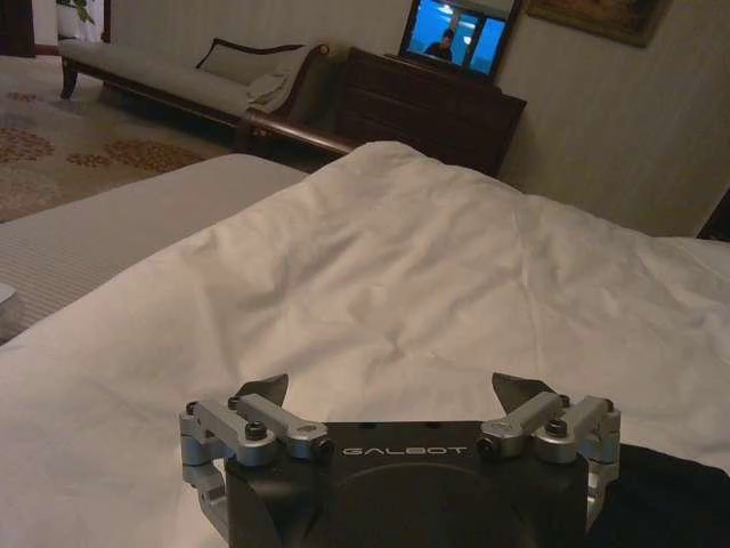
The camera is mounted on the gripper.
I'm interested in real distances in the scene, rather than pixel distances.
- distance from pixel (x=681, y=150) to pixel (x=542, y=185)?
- It comes to 0.92 m.
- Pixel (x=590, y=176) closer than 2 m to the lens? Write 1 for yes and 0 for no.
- 0
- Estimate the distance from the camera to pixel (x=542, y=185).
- Somewhere near 3.36 m.
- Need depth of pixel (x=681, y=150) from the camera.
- Around 3.09 m.
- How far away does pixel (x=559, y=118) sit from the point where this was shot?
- Pixel (x=559, y=118) sits about 3.17 m away.
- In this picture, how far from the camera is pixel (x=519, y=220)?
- 1.10 m or so.
